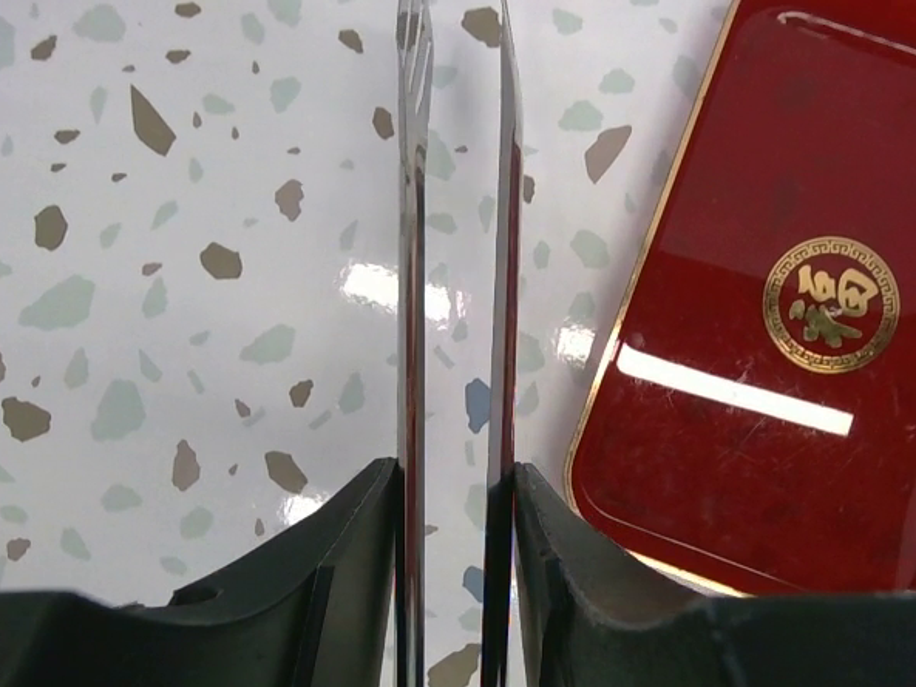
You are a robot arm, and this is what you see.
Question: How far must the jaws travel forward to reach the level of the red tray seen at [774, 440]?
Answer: about 60 mm

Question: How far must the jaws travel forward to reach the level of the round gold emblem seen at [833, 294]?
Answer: about 104 mm

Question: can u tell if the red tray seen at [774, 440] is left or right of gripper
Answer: right

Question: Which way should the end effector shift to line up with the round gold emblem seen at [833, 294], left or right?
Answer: right

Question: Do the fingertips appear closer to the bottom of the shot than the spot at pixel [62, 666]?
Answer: no

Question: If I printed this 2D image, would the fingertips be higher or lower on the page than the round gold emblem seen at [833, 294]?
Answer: lower

